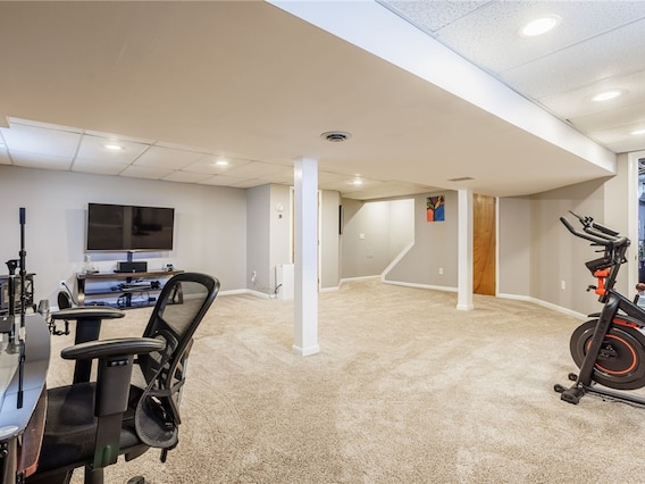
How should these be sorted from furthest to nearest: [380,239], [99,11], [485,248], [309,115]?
[380,239] → [485,248] → [309,115] → [99,11]

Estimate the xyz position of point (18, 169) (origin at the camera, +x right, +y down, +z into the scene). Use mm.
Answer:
(-4496, -1066, 5087)

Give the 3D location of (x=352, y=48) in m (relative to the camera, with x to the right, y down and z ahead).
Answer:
(0.13, -0.84, 1.52)

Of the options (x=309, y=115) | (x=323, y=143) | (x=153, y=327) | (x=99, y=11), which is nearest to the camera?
(x=99, y=11)

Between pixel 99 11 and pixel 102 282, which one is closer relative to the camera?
pixel 99 11

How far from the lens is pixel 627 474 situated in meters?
1.81

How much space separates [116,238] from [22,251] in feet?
15.3

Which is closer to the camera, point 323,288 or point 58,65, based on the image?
point 58,65

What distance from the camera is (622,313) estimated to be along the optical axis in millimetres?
2765

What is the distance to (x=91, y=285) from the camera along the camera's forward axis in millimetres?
5676

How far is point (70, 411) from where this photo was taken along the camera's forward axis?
129 centimetres

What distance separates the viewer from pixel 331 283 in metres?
7.70

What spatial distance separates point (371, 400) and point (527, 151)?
2659 mm

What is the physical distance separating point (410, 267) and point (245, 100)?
274 inches

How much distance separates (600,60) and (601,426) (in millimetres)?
2316

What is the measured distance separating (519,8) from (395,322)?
3958mm

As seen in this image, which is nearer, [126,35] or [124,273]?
[126,35]

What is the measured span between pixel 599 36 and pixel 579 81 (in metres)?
0.58

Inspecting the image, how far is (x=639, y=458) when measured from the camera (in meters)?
1.94

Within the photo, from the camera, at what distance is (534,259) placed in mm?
6435

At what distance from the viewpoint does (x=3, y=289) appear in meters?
4.33

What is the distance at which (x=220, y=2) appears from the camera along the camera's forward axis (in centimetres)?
123

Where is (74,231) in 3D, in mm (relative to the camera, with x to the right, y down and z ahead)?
(-3975, -172, 5514)
